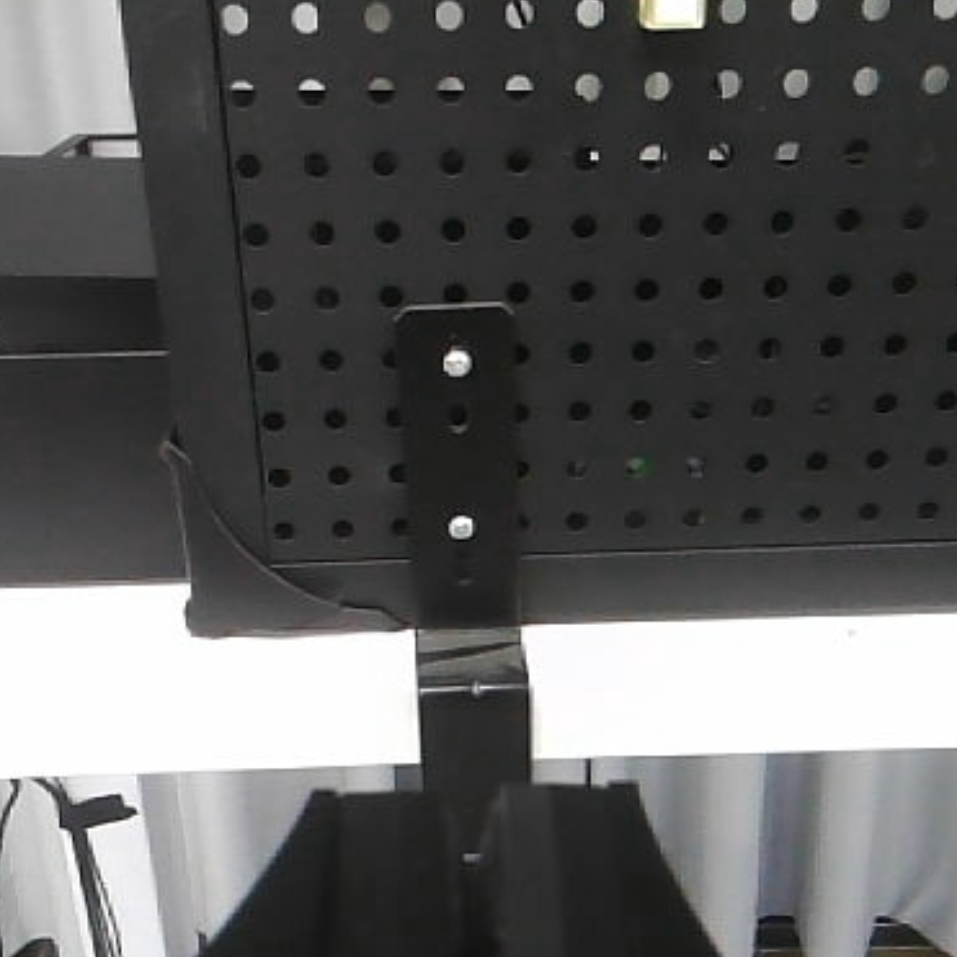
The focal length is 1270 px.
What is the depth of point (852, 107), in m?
0.299
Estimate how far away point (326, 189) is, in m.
0.305
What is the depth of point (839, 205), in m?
0.309
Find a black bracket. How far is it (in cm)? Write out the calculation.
Location: (457, 349)
Opposite edges: (453, 308), (474, 837)
Apparent size = sqrt((474 - 453)^2 + (837 - 308)^2) = 529 px
Physical size ≈ 13.4 cm
Depth = focal length * physical size / apparent size = 1270 * 13.4 / 529 = 32.2 cm
